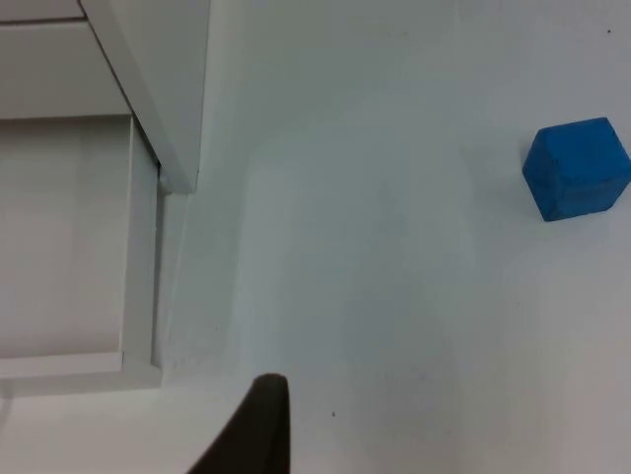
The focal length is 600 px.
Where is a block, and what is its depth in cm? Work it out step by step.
Position in the image: (577, 168)
Edge pixels: (567, 124), (586, 215)
Span in the image = sqrt((586 - 567)^2 + (215 - 124)^2) = 93 px
Real span ≈ 6.9 cm
Depth = focal length * real span / span in the image = 600 * 6.9 / 93 = 44.5 cm
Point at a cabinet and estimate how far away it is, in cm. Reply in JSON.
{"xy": [159, 80], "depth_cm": 39.2}
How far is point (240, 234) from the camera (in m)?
0.456
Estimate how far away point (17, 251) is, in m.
0.459
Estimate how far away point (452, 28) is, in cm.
53.9
